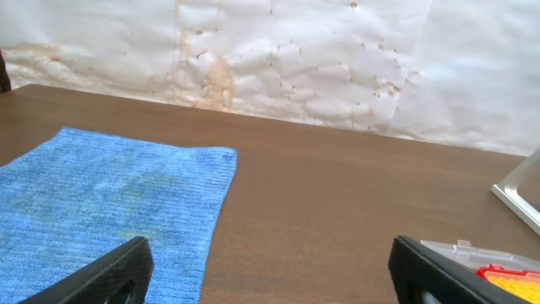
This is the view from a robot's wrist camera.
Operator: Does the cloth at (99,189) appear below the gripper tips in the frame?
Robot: No.
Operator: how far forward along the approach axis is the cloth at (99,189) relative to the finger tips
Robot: 19.8cm along the approach axis.
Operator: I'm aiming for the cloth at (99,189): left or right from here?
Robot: Hmm, left.
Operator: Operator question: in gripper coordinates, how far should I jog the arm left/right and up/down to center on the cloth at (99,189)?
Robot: Move the gripper 21.8cm left and 11.8cm down.
